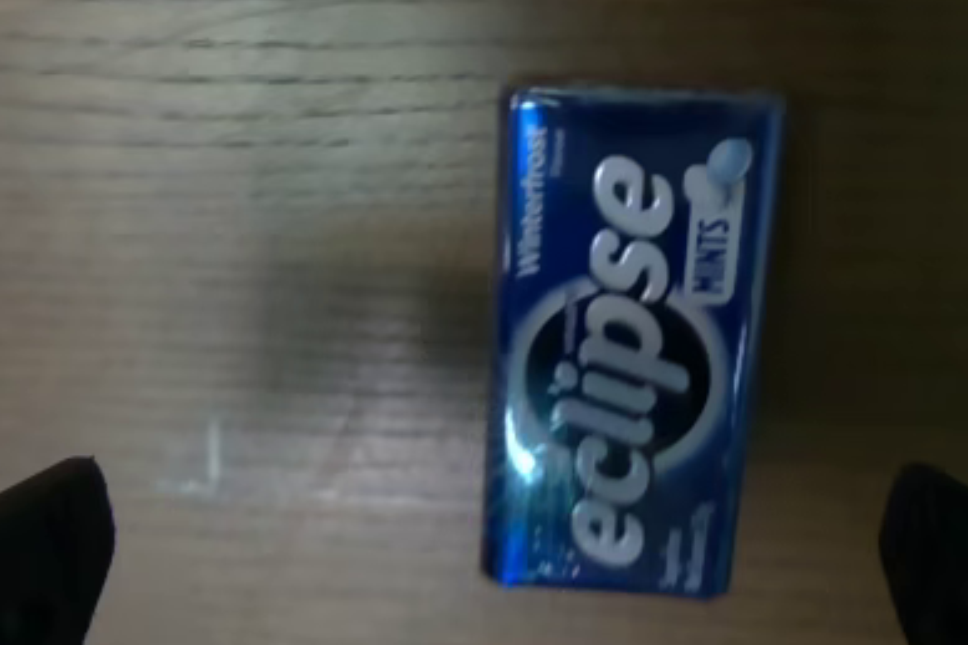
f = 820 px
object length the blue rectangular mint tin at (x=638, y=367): 3.0in
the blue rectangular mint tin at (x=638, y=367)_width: 1.5in
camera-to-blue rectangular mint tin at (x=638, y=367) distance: 4.7in
